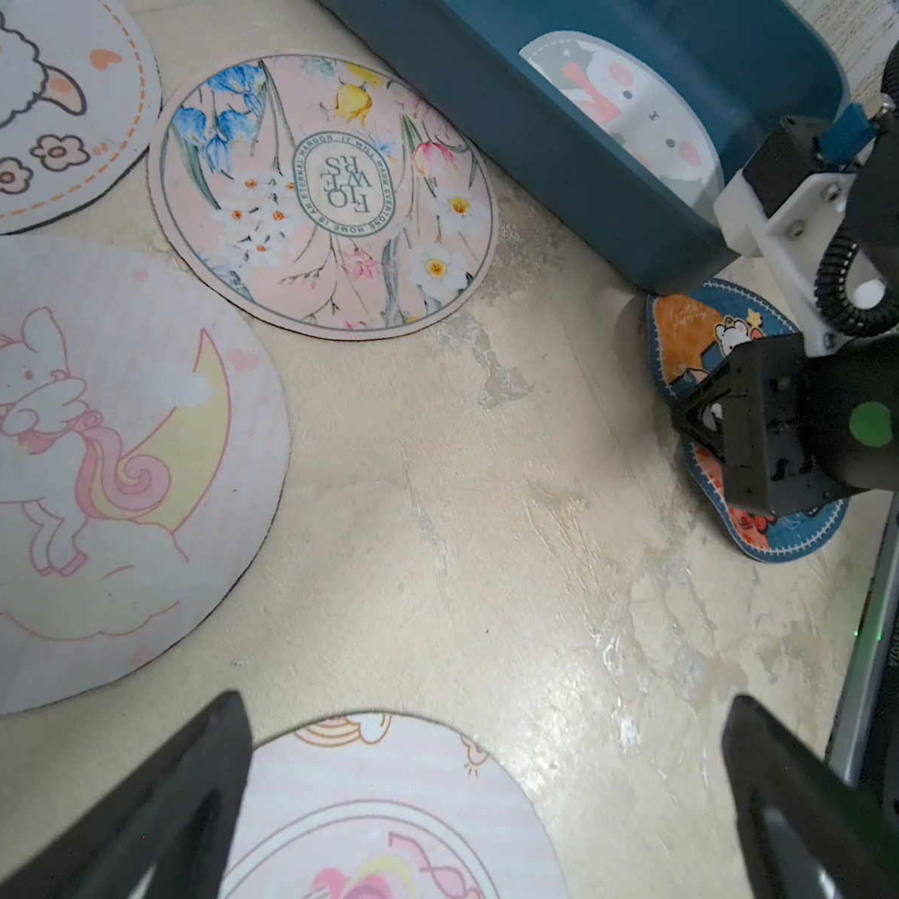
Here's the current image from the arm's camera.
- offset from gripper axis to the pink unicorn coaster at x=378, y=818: 1.8 inches to the left, 4.7 inches down
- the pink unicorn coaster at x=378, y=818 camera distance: 7.5 inches
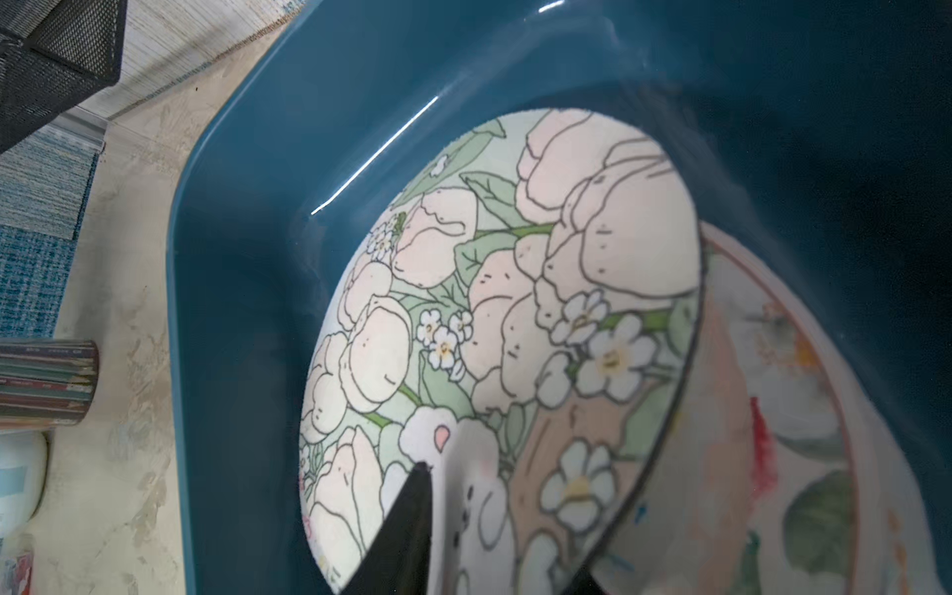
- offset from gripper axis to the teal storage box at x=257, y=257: 5.1 inches to the left, 0.7 inches up
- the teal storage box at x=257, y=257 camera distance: 7.9 inches
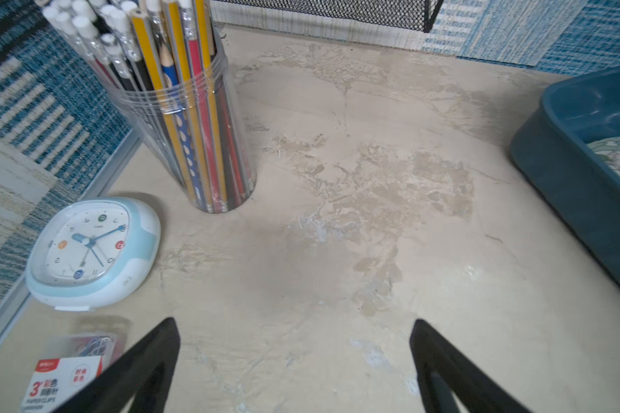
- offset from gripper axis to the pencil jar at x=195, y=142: 2.9 inches to the left, 1.9 inches up
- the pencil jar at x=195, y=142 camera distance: 6.4 inches
